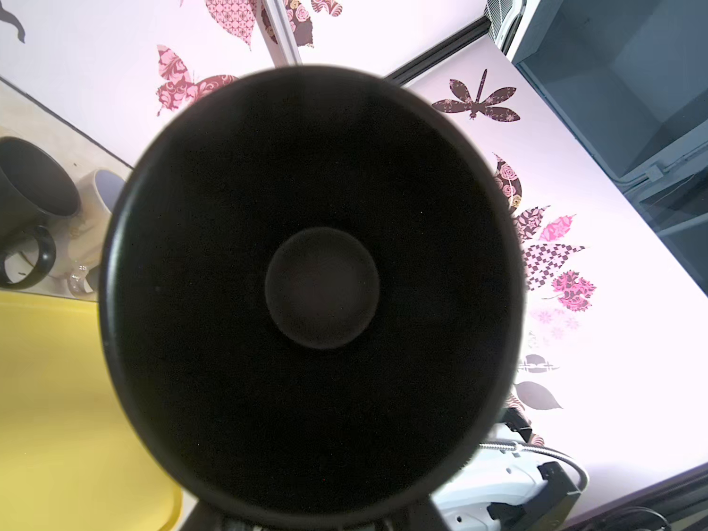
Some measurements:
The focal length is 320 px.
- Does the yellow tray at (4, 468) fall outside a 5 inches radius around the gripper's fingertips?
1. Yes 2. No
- 1.
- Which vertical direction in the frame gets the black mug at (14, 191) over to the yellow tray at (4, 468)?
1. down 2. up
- 1.
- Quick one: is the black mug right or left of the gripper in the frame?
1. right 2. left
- 2.
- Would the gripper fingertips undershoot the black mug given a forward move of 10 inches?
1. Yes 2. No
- 2.
